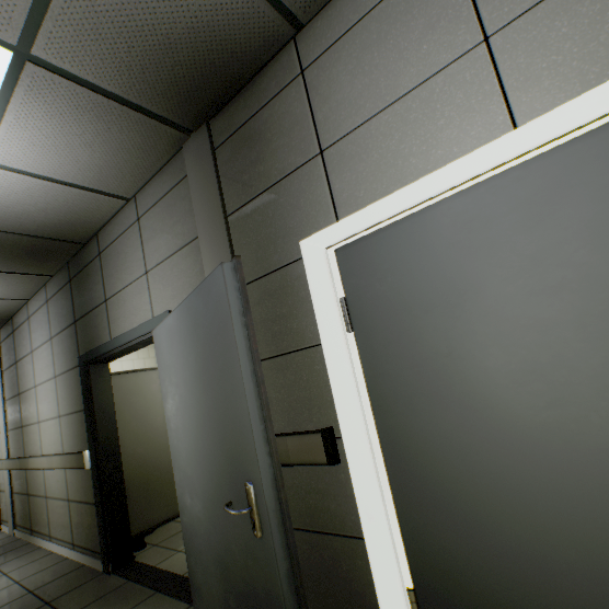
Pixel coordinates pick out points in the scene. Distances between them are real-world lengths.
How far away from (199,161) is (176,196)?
374 millimetres

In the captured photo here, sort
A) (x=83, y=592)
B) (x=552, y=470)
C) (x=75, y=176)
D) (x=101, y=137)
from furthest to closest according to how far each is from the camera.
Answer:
1. (x=83, y=592)
2. (x=75, y=176)
3. (x=101, y=137)
4. (x=552, y=470)

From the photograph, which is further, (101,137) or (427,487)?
(101,137)

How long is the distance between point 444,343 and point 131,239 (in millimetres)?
2810

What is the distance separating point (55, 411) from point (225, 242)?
3704mm

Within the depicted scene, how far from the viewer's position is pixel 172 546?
3.66 meters

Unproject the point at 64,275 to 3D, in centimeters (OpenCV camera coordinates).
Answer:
(-282, -33, 416)

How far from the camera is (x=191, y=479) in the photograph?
7.12 ft

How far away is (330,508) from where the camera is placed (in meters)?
1.79

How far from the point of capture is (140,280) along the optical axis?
3050 mm

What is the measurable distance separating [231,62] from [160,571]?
4.04 m

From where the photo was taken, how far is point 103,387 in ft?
12.2

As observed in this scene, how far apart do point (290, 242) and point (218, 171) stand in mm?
844

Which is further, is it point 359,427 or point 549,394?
point 359,427

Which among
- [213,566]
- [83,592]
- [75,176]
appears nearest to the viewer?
[213,566]

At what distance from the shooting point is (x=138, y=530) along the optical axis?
3683 millimetres

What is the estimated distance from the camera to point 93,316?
364cm

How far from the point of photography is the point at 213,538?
192cm

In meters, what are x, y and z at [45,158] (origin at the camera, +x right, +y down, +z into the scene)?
(-1.77, -0.99, 2.47)

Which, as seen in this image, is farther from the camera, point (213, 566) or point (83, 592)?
point (83, 592)

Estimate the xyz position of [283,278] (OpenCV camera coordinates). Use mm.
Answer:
(-123, -143, 2033)

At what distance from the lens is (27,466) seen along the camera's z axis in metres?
4.86

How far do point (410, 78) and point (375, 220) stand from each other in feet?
2.05
